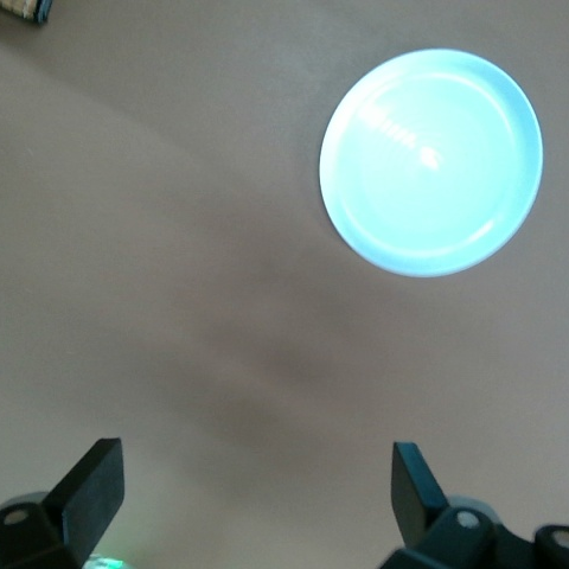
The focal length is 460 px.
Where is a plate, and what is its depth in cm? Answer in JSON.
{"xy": [429, 168], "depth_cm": 40.3}
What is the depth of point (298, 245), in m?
0.43
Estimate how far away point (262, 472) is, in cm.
50.5
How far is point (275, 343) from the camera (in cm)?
46.2
